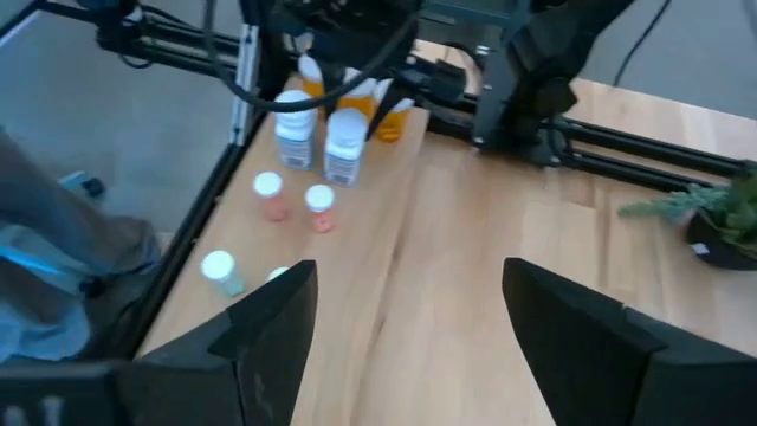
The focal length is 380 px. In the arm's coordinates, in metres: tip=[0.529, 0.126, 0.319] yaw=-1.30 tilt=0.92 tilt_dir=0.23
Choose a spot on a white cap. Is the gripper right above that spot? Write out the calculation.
White cap: pixel (319, 195)
Spot straight below the gripper: (370, 396)
Error right in the image ≈ -0.056 m
Error up in the image ≈ 0.162 m
Image right, in the arm's axes = (cos(yaw), sin(yaw)) = (cos(-1.30), sin(-1.30)) = (0.267, -0.964)
Image up, in the arm's axes = (-sin(yaw), cos(yaw)) = (0.964, 0.267)
Move = error right · image right + error up · image up = -0.056 · (0.267, -0.964) + 0.162 · (0.964, 0.267) = (0.141, 0.097) m
Target = tip + move = (0.529, 0.126) + (0.141, 0.097) = (0.670, 0.223) m
Length of the move = √(0.141² + 0.097²) = 0.171 m
Lined up (within 0.02 m)? 0.171 ≥ 0.02, so no
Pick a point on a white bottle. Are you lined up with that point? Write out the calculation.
White bottle: pixel (217, 266)
Spot straight below the gripper: (370, 396)
Error right in the image ≈ -0.138 m
Error up in the image ≈ 0.087 m
Image right, in the arm's axes = (cos(yaw), sin(yaw)) = (cos(-1.30), sin(-1.30)) = (0.267, -0.964)
Image up, in the arm's axes = (-sin(yaw), cos(yaw)) = (0.964, 0.267)
Move = error right · image right + error up · image up = -0.138 · (0.267, -0.964) + 0.087 · (0.964, 0.267) = (0.047, 0.156) m
Target = tip + move = (0.529, 0.126) + (0.047, 0.156) = (0.576, 0.282) m
Length of the move = √(0.047² + 0.156²) = 0.163 m
Lined up (within 0.02 m)? 0.163 ≥ 0.02, so no
